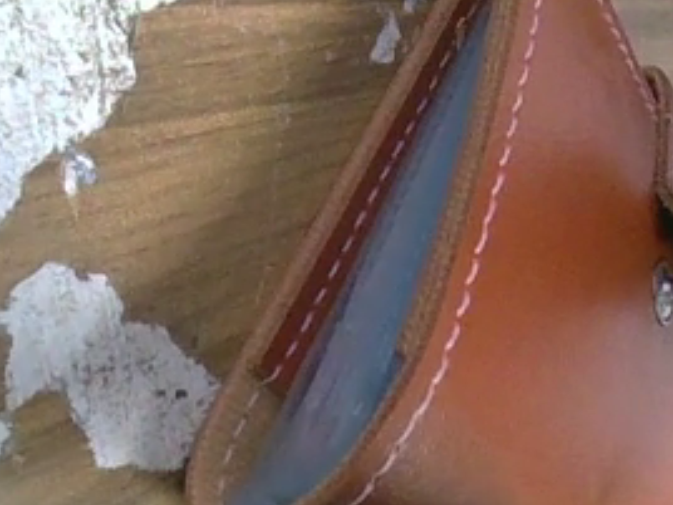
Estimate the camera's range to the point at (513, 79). approx. 90mm
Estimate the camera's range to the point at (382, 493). approx. 78mm
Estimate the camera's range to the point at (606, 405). approx. 108mm
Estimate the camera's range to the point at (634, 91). approx. 116mm
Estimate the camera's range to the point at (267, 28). approx. 91mm
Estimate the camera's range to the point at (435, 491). approx. 82mm
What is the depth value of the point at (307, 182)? approx. 97mm
